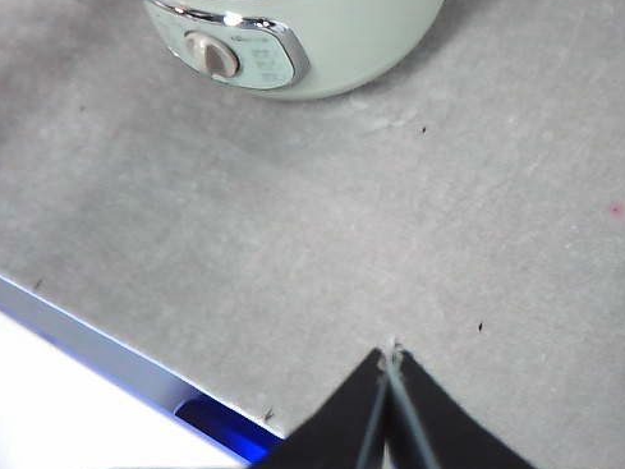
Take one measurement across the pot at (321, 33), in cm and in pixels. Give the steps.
Actual span ≈ 20.8 cm
Edges: (152, 23), (433, 23)
Apparent span = 433 - 152 = 281 px
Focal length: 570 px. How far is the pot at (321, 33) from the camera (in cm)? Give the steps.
Distance from the camera = focal length · actual span / apparent span = 570 · 20.8 / 281 = 42.2 cm
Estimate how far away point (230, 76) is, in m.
0.415
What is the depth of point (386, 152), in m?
0.456
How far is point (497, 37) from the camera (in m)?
0.475
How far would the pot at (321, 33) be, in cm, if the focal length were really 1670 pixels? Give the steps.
Distance from the camera = focal length · actual span / apparent span = 1670 · 20.8 / 281 = 123.6 cm
